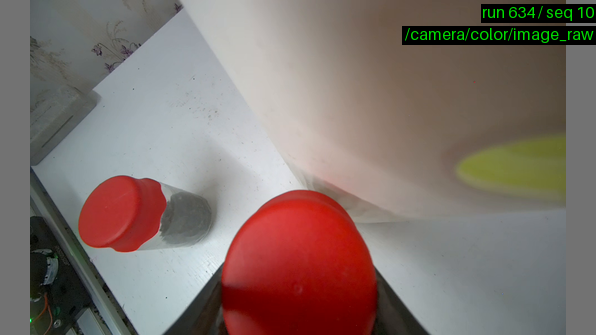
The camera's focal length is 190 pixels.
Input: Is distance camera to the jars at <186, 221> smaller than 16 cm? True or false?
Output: False
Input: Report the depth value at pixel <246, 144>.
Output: Roughly 33.7 cm
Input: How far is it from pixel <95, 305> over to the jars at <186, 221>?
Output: Roughly 21.5 cm
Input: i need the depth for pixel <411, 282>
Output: Roughly 24.7 cm
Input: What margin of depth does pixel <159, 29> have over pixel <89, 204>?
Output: Roughly 32.7 cm
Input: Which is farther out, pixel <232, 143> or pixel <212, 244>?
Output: Pixel <232, 143>
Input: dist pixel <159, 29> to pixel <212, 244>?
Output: Roughly 56.8 cm
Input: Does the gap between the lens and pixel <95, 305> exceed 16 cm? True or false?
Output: True
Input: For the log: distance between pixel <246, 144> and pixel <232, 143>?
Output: Roughly 2.7 cm
